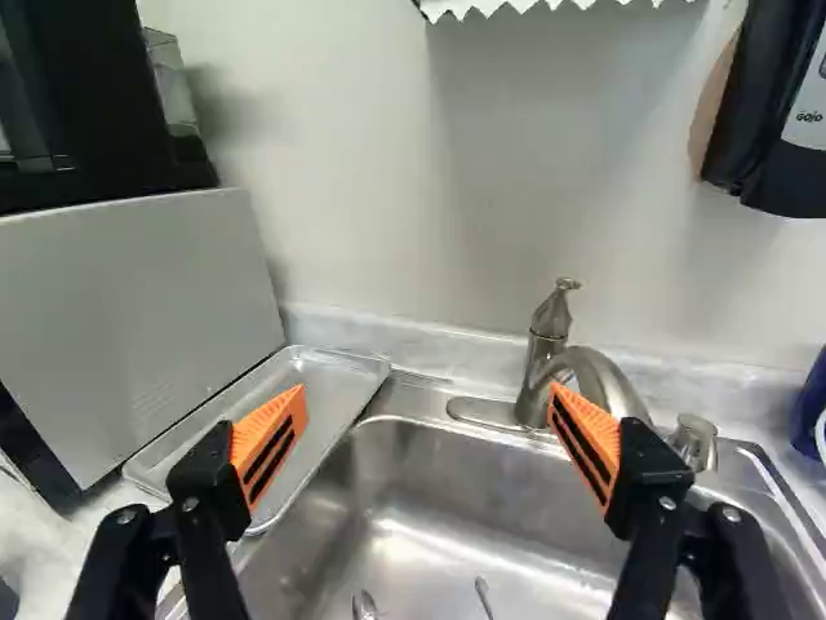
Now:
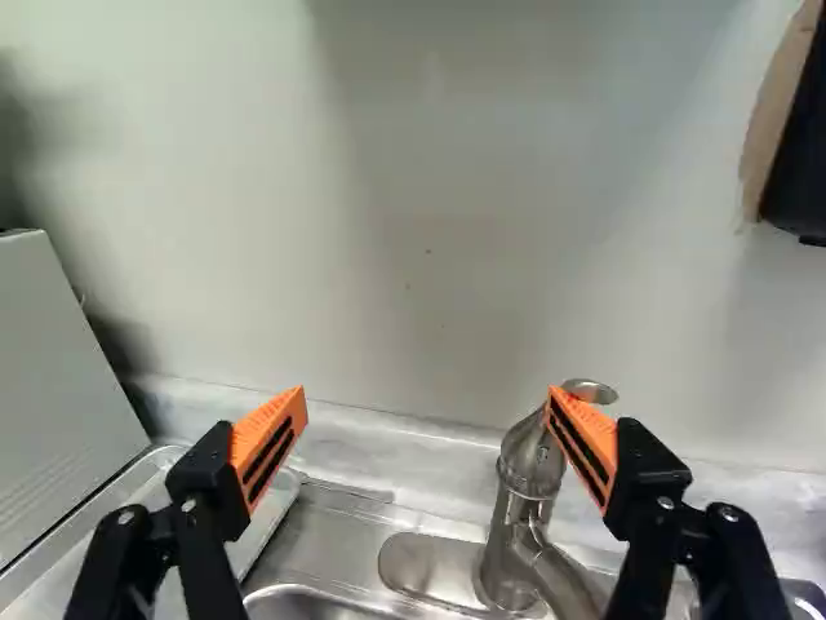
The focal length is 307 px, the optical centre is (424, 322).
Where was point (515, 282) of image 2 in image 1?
[546, 223]
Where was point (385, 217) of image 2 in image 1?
[464, 181]
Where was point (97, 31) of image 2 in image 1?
[287, 58]
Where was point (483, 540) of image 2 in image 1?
[514, 399]
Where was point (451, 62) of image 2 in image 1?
[514, 86]
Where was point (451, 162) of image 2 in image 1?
[509, 145]
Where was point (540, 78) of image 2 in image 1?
[566, 95]
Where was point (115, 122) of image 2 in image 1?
[292, 118]
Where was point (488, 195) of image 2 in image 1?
[532, 166]
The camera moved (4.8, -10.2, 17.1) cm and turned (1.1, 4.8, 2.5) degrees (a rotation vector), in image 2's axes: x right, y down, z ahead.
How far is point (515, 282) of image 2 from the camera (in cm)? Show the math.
Match in image 1: (546, 223)
Lens distortion: small
Corrected for the turn = (546, 223) rotated by (-1.1, -4.8, -2.5) degrees = (512, 228)
Parallax in y = 228 - 282 = -54 px
Pixels from centre = 228 - 322 = -94 px
Depth = (focal length * move down - pixels from centre * move ahead) / parallax = (307 * (-10.2) - (-94) * 17.1) / (-54) = (-3131.4 - (-1607.4)) / (-54) = -1524 / (-54) = 28.2 cm
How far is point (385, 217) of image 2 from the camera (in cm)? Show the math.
Match in image 1: (464, 181)
Lens distortion: small
Corrected for the turn = (464, 181) rotated by (-1.1, -4.8, -2.5) degrees = (432, 188)
Parallax in x = 432 - 385 = 47 px
Pixels from centre = 432 - 424 = 8 px
Depth = (focal length * move right - pixels from centre * move ahead) / parallax = (307 * 4.8 - 8 * 17.1) / 47 = (1473.6 - 136.8) / 47 = 1336.8 / 47 = 28.4 cm
